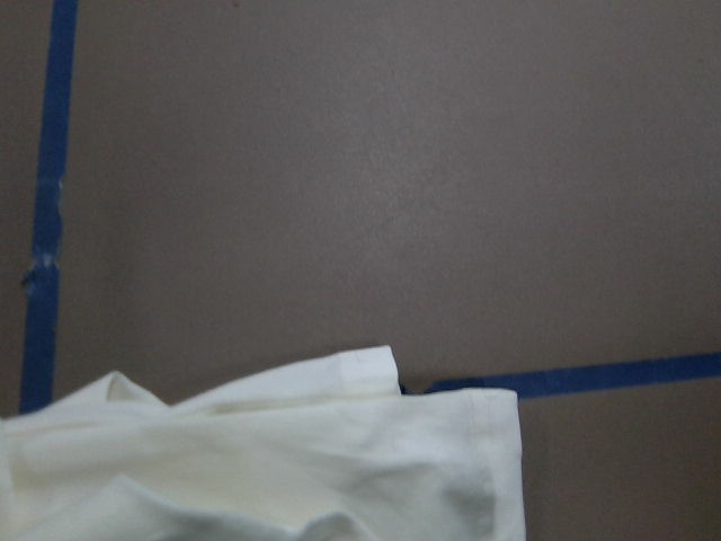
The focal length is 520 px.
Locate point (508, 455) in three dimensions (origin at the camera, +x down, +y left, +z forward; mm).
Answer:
(65, -51, 181)

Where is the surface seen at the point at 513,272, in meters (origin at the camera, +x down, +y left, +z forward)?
(0.001, -0.064, 0.220)

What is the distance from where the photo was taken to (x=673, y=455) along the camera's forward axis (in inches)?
7.95

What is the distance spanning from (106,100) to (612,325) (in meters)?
0.233

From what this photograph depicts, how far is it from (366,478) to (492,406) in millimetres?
51

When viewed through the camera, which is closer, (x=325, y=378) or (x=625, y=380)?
(x=325, y=378)

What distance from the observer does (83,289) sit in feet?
0.620

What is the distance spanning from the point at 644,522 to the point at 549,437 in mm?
45

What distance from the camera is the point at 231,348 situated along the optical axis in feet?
0.622

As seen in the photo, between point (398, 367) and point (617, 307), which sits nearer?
point (398, 367)

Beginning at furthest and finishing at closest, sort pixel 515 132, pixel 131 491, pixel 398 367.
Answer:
1. pixel 515 132
2. pixel 398 367
3. pixel 131 491

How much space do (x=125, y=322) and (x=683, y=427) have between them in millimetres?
218

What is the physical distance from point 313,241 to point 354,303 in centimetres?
3.0

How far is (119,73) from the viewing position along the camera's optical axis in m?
0.225

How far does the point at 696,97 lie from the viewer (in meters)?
0.278

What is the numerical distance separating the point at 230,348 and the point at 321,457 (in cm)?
5.2

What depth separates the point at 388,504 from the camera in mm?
171

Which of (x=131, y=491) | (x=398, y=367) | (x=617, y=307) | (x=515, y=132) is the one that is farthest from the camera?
(x=515, y=132)

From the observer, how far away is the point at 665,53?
0.286 meters

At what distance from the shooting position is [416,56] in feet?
0.839

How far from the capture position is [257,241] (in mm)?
207

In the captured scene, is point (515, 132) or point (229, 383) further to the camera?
point (515, 132)

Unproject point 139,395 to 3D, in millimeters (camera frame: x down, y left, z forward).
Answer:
(43, 75, 176)
